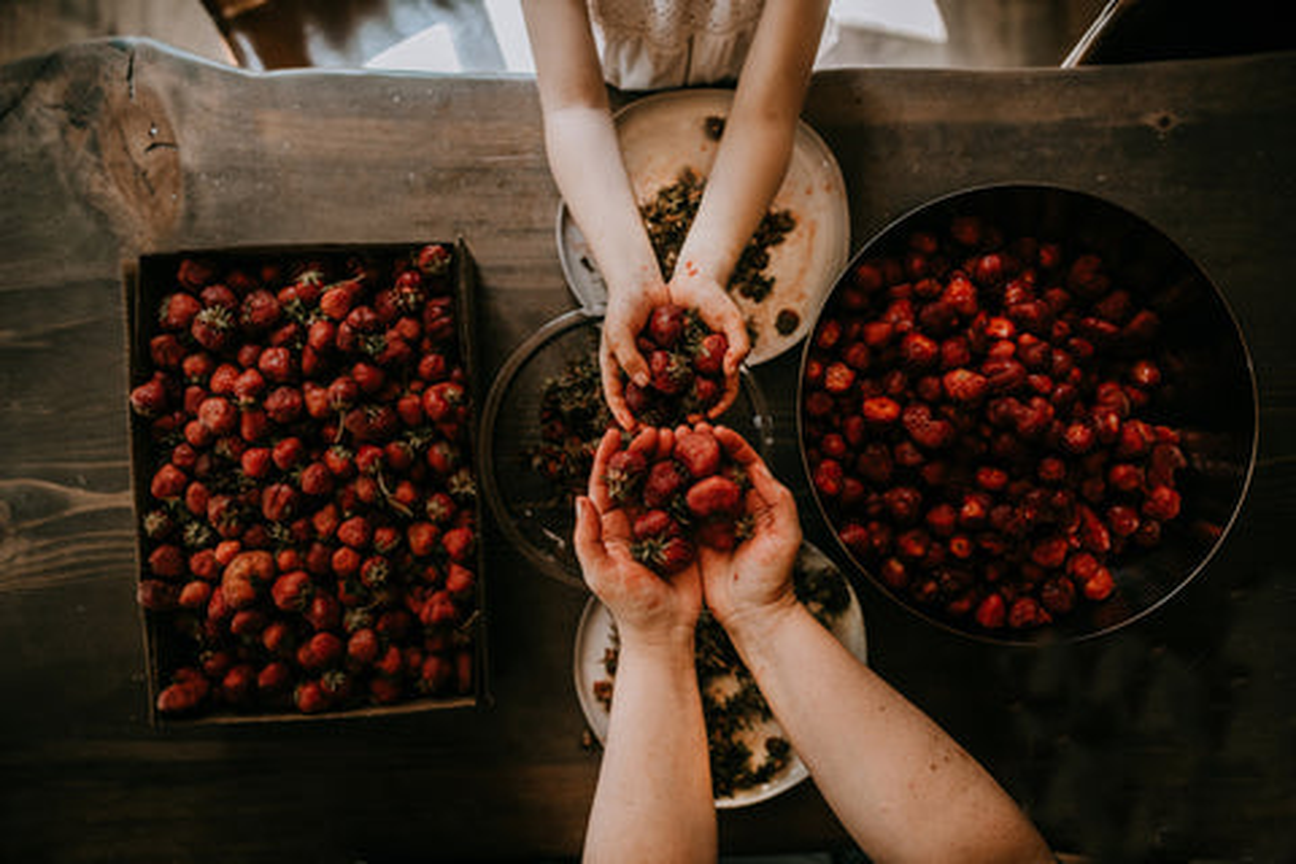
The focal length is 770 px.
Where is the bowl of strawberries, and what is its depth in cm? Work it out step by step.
Pixel: (1024, 414)
Opposite edges: (868, 247), (1181, 581)
Size in the image = √((1181 − 868)² + (581 − 247)²) = 458 px
Real size ≈ 35.1 cm
Depth = focal length × real size ÷ size in the image = 770 × 35.1 ÷ 458 = 59.0 cm
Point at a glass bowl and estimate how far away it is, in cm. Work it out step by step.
Pixel: (525, 441)
Opposite edges: (484, 495), (743, 368)
Size in the image = √((743 − 484)² + (495 − 368)²) = 288 px
Real size ≈ 24.0 cm
Depth = focal length × real size ÷ size in the image = 770 × 24.0 ÷ 288 = 64.2 cm
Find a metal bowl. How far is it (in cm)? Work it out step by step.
Pixel: (1181, 400)
Opposite edges: (1046, 190), (1181, 584)
Size in the image = √((1181 − 1046)² + (584 − 190)²) = 416 px
Real size ≈ 31.2 cm
Depth = focal length × real size ÷ size in the image = 770 × 31.2 ÷ 416 = 57.8 cm
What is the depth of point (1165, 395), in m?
0.603
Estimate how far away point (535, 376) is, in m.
0.661
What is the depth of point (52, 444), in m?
0.688
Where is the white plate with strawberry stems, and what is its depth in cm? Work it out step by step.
Pixel: (800, 195)
Opposite edges: (616, 133), (841, 268)
Size in the image = √((841 − 616)² + (268 − 133)²) = 262 px
Real size ≈ 22.3 cm
Depth = focal length × real size ÷ size in the image = 770 × 22.3 ÷ 262 = 65.5 cm
